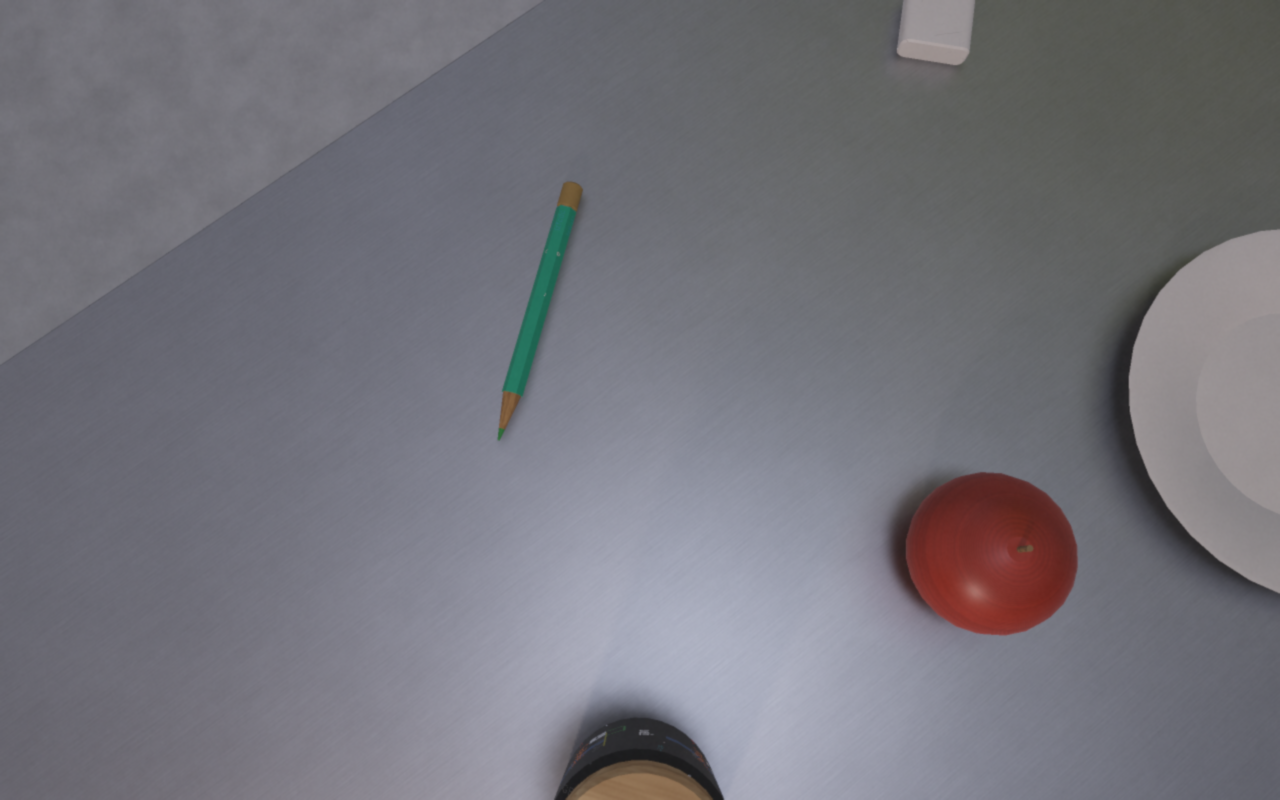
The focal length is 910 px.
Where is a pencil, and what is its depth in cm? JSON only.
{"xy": [539, 301], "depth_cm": 45.4}
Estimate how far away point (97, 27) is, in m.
1.246
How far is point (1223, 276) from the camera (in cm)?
45.5
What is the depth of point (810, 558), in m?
0.439
